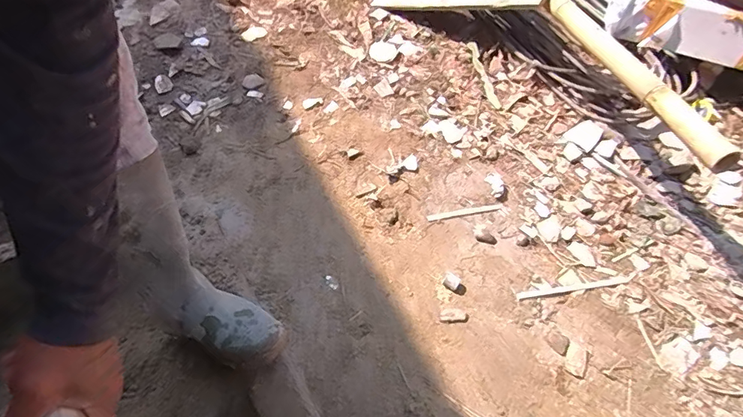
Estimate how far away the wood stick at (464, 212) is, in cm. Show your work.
Opposite edges: (426, 218), (503, 205)
True size ≈ 19.6 cm
Size in pixels = √((503 - 426)² + (218 - 205)²) = 78 px
Focal length ≈ 450 px
Depth = focal length × true size / size in pixels = 450 × 19.6 / 78 = 113.1 cm
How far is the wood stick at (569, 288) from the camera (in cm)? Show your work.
Opposite edges: (515, 298), (634, 277)
True size ≈ 27.5 cm
Size in pixels = √((634 - 515)² + (298 - 277)²) = 121 px
Depth = focal length × true size / size in pixels = 450 × 27.5 / 121 = 102.3 cm
